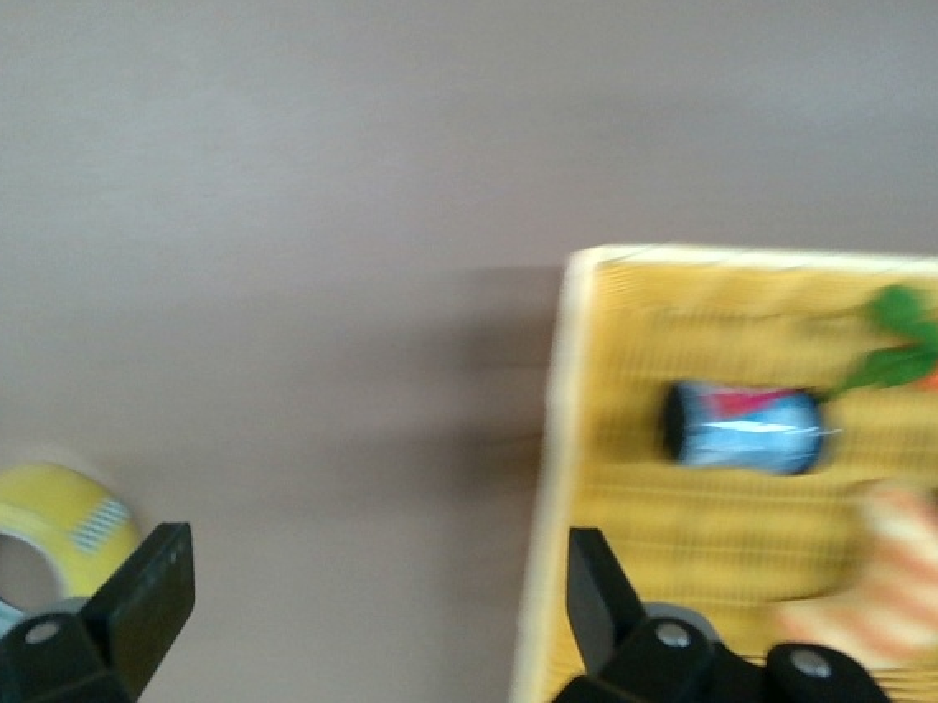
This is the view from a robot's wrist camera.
How far past the fingertips, in the pointing direction, is the tape at x=46, y=505? -> approx. 0.17 meters
If we only count the gripper's forward direction, how far is the yellow basket at x=719, y=542 from the fingertips? -> approx. 0.21 meters
Which side of the fingers is the yellow basket at x=719, y=542 on, and how far over? -> 0.19 meters to the right
